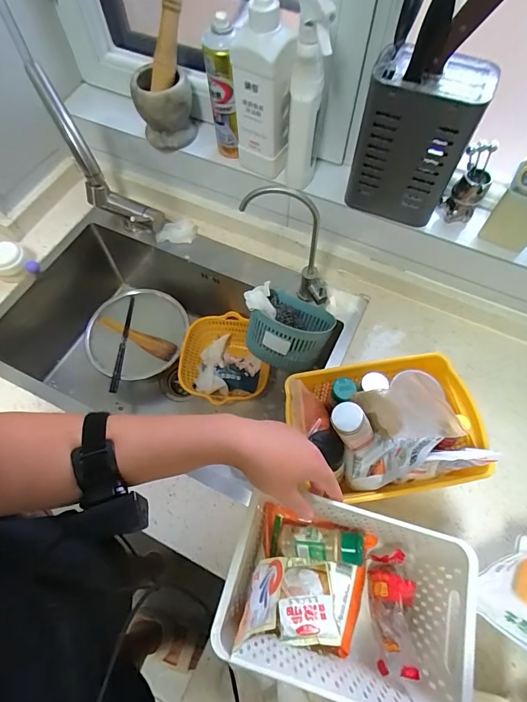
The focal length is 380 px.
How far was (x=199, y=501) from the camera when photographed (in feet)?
1.917

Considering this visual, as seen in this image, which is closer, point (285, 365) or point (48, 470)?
point (48, 470)

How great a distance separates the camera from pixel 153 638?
3.479 ft

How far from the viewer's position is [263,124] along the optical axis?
622 millimetres

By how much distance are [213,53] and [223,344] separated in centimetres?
55.0

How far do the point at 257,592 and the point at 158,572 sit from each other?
782mm

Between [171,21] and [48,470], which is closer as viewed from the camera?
[48,470]

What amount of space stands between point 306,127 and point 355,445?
1.618ft

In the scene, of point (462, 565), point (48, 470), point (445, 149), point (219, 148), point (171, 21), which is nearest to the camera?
point (48, 470)

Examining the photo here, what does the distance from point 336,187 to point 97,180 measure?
0.389m

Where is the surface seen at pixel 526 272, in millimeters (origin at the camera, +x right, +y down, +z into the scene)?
(428, -127, 621)

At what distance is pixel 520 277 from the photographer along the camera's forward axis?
0.630 metres

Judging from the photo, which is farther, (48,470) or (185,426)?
(185,426)

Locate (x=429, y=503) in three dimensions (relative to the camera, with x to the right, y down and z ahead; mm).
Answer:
(258, 238, 595)

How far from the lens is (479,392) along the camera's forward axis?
66.7 centimetres

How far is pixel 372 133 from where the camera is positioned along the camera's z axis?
539 mm

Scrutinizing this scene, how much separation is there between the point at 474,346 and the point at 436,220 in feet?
0.777

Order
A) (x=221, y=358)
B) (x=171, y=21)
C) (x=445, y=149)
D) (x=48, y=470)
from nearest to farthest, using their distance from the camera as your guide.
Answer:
(x=48, y=470)
(x=445, y=149)
(x=171, y=21)
(x=221, y=358)

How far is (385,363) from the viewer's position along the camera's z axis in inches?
22.99

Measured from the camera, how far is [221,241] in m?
0.854

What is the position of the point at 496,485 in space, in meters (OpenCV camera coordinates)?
(0.362, 0.210, 0.595)

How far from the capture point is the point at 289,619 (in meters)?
0.482

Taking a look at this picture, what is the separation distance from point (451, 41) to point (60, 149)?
0.728m
